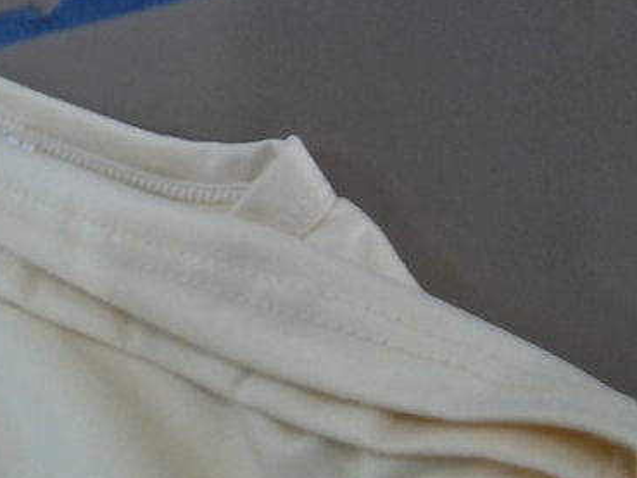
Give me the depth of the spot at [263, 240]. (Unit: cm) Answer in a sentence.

From the lens, the spot at [263, 240] is about 19.4 cm away.

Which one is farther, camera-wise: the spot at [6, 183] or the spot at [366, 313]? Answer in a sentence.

Between the spot at [366, 313] and the spot at [6, 183], the one that lies farther from the camera is the spot at [6, 183].

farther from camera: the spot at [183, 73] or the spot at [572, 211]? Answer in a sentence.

Checking the spot at [183, 73] against the spot at [572, 211], the farther from the camera turns out to be the spot at [183, 73].

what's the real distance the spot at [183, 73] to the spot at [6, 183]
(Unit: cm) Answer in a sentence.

In the real scene, the spot at [183, 73] and the spot at [6, 183] are separated by 6.2 cm, point to point.

